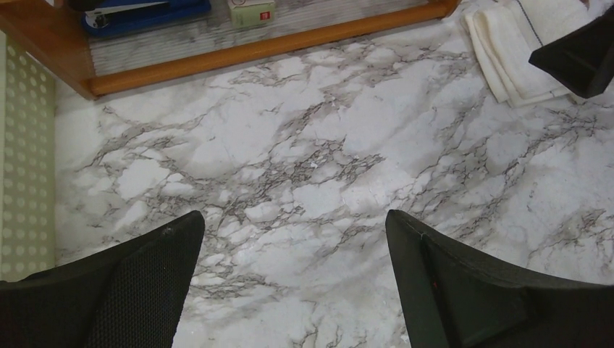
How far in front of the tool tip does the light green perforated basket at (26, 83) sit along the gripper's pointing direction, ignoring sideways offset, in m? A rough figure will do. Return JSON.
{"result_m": 0.20}

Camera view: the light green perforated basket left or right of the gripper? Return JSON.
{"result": "left"}

